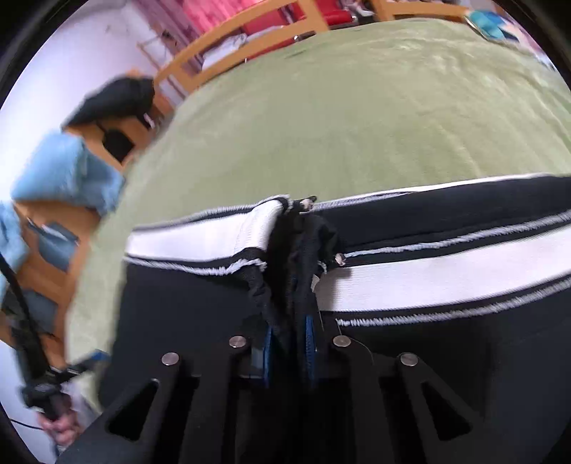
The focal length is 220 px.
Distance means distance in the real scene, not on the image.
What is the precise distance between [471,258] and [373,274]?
64 millimetres

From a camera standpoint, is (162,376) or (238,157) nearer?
(162,376)

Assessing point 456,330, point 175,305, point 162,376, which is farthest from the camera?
point 175,305

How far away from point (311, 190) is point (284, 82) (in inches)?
13.96

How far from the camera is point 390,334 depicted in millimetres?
105

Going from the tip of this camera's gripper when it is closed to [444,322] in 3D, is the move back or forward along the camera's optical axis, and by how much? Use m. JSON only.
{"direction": "back", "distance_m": 0.036}

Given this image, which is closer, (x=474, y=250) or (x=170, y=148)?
(x=474, y=250)

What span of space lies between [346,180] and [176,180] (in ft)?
1.065

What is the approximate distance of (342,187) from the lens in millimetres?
181

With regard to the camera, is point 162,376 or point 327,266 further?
point 327,266

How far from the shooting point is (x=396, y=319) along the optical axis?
106 mm

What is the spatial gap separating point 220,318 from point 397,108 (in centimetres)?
28.7

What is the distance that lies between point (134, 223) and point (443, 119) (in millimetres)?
549

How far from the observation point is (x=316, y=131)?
240mm

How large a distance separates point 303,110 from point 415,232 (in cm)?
25.7

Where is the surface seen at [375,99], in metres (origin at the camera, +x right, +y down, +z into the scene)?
(0.113, -0.188, 0.227)

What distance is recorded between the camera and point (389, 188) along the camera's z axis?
160mm

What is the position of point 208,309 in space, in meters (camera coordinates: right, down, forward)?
(-0.065, 0.053, 0.164)

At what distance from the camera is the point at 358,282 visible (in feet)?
0.409

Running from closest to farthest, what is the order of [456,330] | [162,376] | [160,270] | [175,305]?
1. [162,376]
2. [456,330]
3. [175,305]
4. [160,270]

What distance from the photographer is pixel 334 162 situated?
201 millimetres

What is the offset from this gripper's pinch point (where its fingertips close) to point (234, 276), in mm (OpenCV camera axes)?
(-41, -12, 29)

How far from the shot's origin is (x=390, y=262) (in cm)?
12.0

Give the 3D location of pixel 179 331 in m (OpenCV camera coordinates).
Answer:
(-0.099, 0.079, 0.169)

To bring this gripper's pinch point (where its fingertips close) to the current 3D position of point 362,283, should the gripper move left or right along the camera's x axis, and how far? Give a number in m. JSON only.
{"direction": "right", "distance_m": 0.042}

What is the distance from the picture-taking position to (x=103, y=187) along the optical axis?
1.735 ft

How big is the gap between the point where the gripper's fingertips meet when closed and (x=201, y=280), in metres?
0.090
